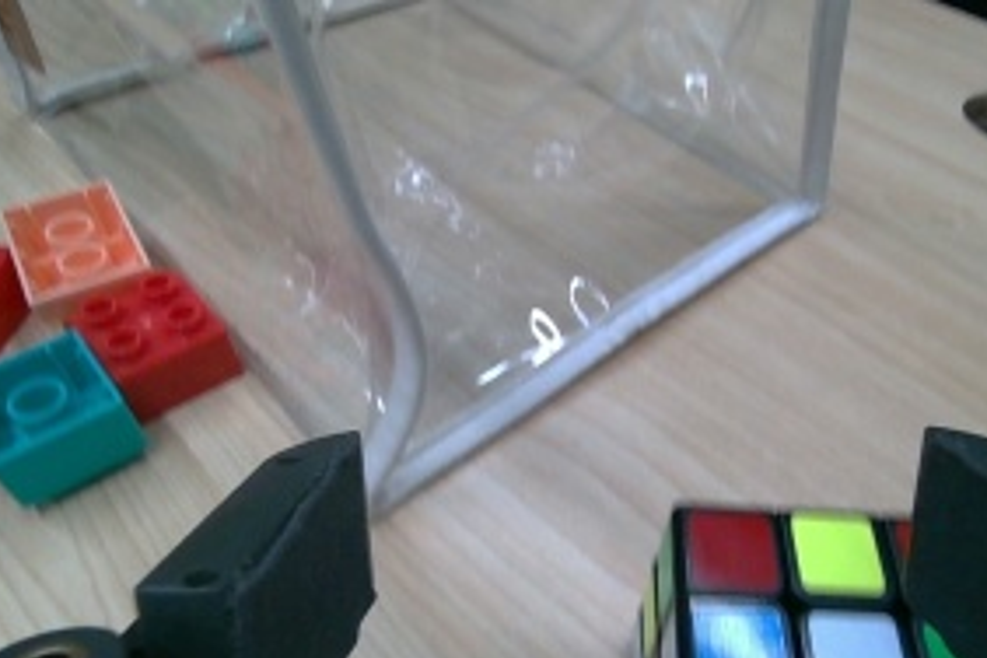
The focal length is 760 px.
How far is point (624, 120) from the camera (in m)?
0.321
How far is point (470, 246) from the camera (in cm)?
26.4
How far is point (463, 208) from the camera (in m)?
0.278
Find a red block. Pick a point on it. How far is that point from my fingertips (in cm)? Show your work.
Where the fingertips would meet: at (633, 464), depth: about 11.2 cm
Red block: at (155, 330), depth: about 20.7 cm
Ahead = object depth - fingertip depth = 20.7 - 11.2 = 9.5 cm
Right of the fingertips: about -12.3 cm
Down from the fingertips: about -3.1 cm
Distance = sqrt(ahead^2 + right^2 + down^2) = sqrt(9.5^2 + (-12.3)^2 + (-3.1)^2) = 15.8 cm
